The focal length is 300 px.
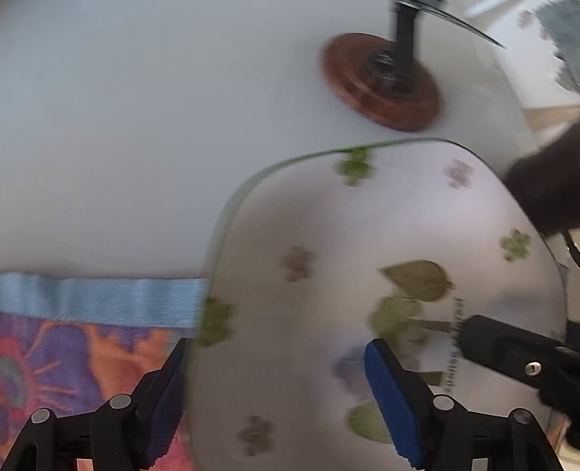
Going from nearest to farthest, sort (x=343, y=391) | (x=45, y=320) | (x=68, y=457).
(x=68, y=457) < (x=45, y=320) < (x=343, y=391)

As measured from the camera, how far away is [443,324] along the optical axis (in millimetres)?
140

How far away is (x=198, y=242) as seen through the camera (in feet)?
0.394

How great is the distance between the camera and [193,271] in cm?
11.6

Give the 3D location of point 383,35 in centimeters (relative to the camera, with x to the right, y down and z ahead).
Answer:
(7.1, -15.5, 18.1)

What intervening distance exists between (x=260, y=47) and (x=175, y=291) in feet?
0.493

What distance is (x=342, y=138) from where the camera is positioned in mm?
148

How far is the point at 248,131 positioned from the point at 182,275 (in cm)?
7.5

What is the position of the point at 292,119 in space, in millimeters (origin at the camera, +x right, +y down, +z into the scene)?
(2, -61, 146)

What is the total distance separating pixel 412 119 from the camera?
0.158 meters

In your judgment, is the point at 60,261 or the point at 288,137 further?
the point at 288,137

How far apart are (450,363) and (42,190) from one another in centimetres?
22.5

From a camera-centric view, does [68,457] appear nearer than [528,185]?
Yes

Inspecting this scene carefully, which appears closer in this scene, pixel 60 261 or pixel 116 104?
pixel 60 261

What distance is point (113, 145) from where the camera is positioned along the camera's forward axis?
4.91 inches

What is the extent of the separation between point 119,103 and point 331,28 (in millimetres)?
150

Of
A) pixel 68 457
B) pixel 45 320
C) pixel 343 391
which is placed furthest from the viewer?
pixel 343 391

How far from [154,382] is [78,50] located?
216 millimetres

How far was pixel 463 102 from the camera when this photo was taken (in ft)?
0.603

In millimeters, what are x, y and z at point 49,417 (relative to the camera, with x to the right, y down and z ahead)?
(-69, 50, 51)

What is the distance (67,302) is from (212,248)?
71 millimetres

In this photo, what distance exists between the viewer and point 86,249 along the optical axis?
0.359ft

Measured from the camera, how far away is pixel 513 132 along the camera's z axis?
0.194m
